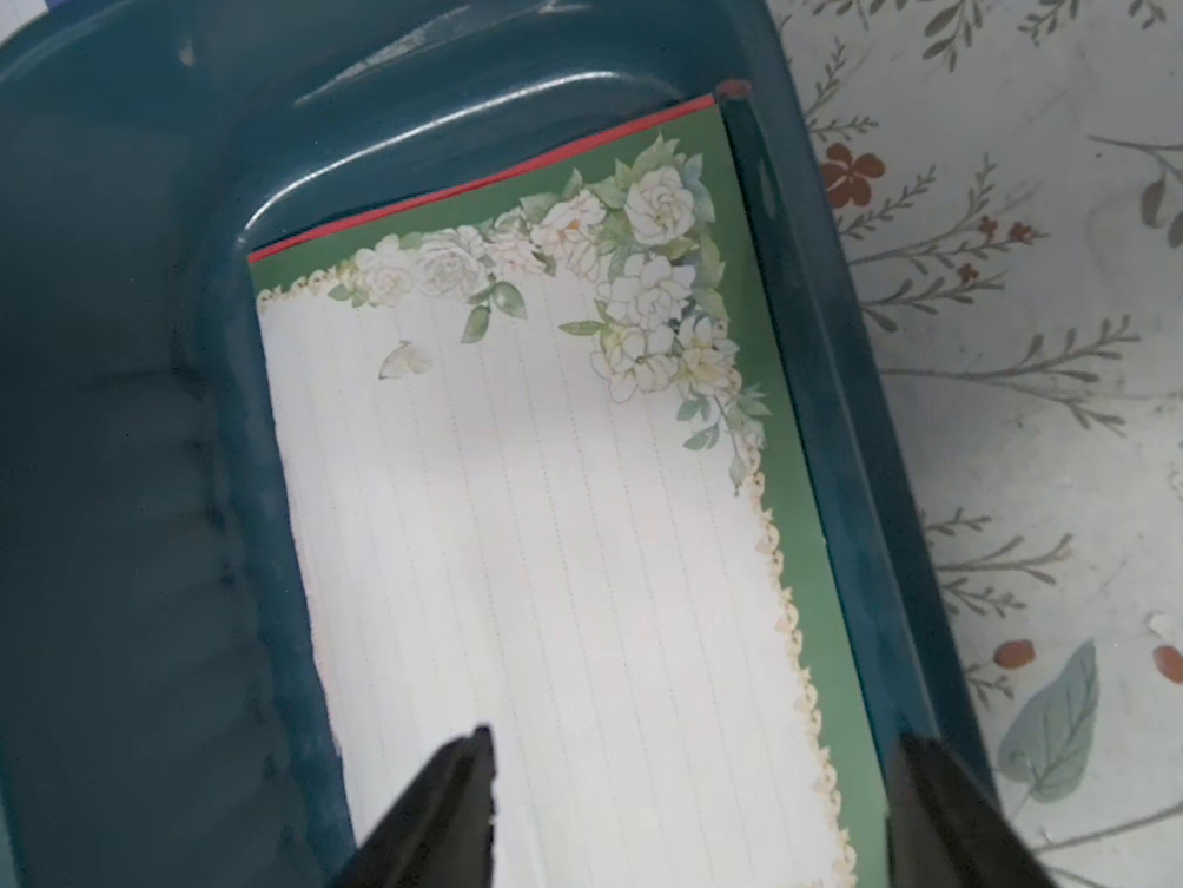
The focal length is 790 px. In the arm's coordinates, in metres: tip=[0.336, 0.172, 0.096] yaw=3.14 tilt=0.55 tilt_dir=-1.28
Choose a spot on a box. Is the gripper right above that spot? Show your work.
Box: at (94, 493)
Going straight down, the gripper lands at: (767, 607)
Error right in the image ≈ -0.129 m
Error up in the image ≈ 0.024 m
Image right, in the arm's axes = (cos(yaw), sin(yaw)) = (cos(3.14), sin(3.14)) = (-1.000, 0.002)
Image up, in the arm's axes = (-sin(yaw), cos(yaw)) = (-0.002, -1.000)
Move = error right · image right + error up · image up = -0.129 · (-1.000, 0.002) + 0.024 · (-0.002, -1.000) = (0.129, -0.024) m
Target = tip + move = (0.336, 0.172) + (0.129, -0.024) = (0.465, 0.148) m
Length of the move = √(0.129² + (-0.024)²) = 0.131 m
Lined up (within 0.02 m)? 0.131 ≥ 0.02, so no
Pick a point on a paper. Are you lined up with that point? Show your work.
Paper: at (556, 592)
Going straight down, the gripper lands at: (767, 607)
Error right in the image ≈ -0.047 m
Error up in the image ≈ 0.000 m
Image right, in the arm's axes = (cos(yaw), sin(yaw)) = (cos(3.14), sin(3.14)) = (-1.000, 0.002)
Image up, in the arm's axes = (-sin(yaw), cos(yaw)) = (-0.002, -1.000)
Move = error right · image right + error up · image up = -0.047 · (-1.000, 0.002) + 0.000 · (-0.002, -1.000) = (0.047, 0.000) m
Target = tip + move = (0.336, 0.172) + (0.047, 0.000) = (0.383, 0.172) m
Length of the move = √(0.047² + 0.000²) = 0.047 m
Lined up (within 0.02 m)? 0.047 ≥ 0.02, so no
